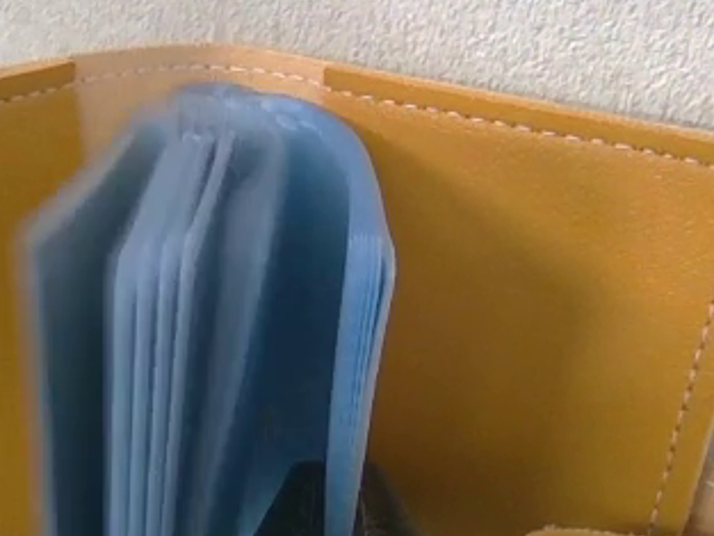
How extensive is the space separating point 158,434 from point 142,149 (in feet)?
0.13

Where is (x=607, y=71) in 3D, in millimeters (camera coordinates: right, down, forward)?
(30, -23, 122)

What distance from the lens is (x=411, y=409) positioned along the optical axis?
139mm

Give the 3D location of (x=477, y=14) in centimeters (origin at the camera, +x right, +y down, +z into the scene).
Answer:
(1.5, -3.1, 12.6)

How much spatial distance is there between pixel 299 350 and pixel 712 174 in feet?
0.19

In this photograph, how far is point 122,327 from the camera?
13.3cm

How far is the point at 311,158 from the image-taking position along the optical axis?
0.438ft

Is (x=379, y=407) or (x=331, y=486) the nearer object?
(x=331, y=486)

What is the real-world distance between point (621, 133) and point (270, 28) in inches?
1.97

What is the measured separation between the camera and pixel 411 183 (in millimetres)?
131

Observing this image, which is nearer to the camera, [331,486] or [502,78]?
[331,486]

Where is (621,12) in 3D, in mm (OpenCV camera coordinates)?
(31, -29, 119)

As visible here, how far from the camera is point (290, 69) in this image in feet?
0.45

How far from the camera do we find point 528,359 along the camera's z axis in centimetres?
13.0

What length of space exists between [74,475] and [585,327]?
73 millimetres

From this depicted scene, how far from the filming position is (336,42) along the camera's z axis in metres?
0.14

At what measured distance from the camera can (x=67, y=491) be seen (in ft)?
0.45

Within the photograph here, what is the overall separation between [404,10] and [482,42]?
11 mm

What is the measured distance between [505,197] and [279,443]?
1.87 inches

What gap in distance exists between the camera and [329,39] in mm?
136
